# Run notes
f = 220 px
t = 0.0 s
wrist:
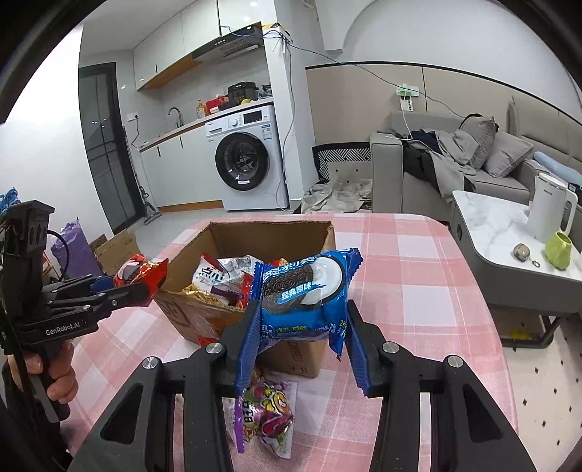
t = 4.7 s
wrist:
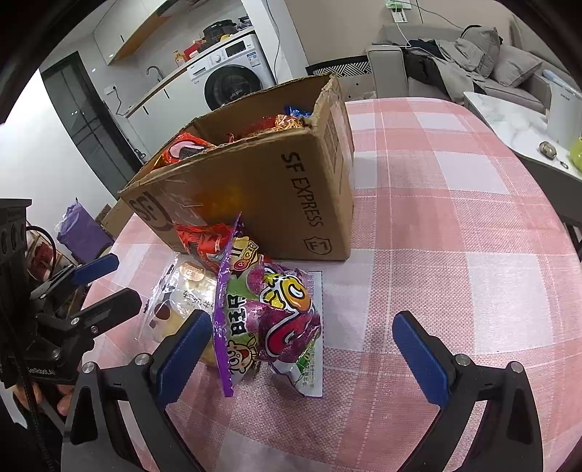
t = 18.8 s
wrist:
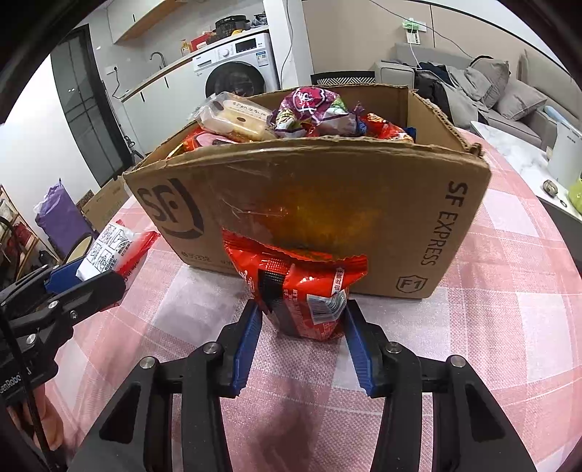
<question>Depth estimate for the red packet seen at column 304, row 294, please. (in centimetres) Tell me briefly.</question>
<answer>Depth: 9.4 centimetres.</answer>
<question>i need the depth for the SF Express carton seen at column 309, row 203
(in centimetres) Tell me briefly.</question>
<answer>Roughly 10.6 centimetres.</answer>
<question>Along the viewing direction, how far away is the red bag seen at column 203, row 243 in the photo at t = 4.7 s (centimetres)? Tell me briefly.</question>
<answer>15.3 centimetres or so.</answer>
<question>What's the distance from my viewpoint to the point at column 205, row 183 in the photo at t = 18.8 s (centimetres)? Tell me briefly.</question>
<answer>Approximately 11.1 centimetres.</answer>
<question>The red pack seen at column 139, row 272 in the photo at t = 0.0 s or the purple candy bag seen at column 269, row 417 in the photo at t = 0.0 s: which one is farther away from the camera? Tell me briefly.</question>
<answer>Farther: the red pack</answer>
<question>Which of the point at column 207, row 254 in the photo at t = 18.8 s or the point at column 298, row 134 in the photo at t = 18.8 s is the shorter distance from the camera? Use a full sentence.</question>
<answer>Pretty sure it's the point at column 298, row 134 in the photo at t = 18.8 s.</answer>
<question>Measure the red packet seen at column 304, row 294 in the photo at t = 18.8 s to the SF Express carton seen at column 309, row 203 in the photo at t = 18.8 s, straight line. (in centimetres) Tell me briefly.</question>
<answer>Close to 4.3 centimetres.</answer>
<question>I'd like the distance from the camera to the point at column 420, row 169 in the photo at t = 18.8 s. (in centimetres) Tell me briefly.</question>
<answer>Estimated at 7.6 centimetres.</answer>
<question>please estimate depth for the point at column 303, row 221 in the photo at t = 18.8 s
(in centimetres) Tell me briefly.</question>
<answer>Around 11.7 centimetres.</answer>
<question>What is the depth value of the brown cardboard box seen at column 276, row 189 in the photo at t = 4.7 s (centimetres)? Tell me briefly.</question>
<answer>I'd estimate 13.3 centimetres.</answer>
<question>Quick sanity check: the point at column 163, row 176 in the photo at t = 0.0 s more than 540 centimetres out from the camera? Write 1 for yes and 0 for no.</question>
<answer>0</answer>
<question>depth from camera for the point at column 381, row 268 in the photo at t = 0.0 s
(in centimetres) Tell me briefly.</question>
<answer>40.4 centimetres from the camera.</answer>
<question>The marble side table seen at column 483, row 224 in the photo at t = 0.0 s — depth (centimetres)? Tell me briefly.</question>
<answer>Roughly 67.6 centimetres from the viewpoint.</answer>
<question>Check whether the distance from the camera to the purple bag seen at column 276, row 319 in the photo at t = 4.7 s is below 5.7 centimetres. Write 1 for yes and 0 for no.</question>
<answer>0</answer>
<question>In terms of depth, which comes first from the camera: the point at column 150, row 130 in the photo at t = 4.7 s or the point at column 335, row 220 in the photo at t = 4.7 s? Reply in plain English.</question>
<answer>The point at column 335, row 220 in the photo at t = 4.7 s, it seems.</answer>
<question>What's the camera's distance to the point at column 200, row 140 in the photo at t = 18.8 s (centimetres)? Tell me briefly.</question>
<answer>Looks like 14.1 centimetres.</answer>
